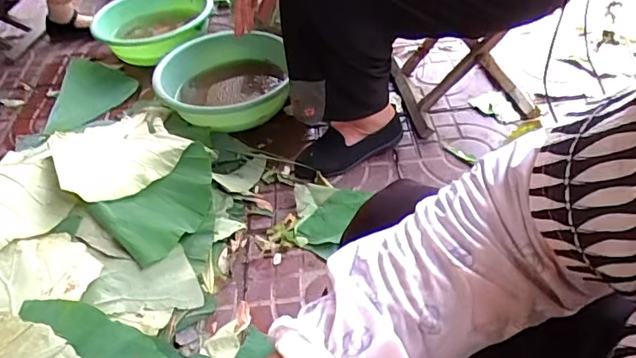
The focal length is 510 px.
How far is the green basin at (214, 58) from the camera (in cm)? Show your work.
Edge pixels: (151, 81), (288, 81)
True span ≈ 32.9 cm
Apparent span = 288 − 151 = 137 px
Depth = focal length × true span ÷ apparent span = 510 × 32.9 ÷ 137 = 122.5 cm
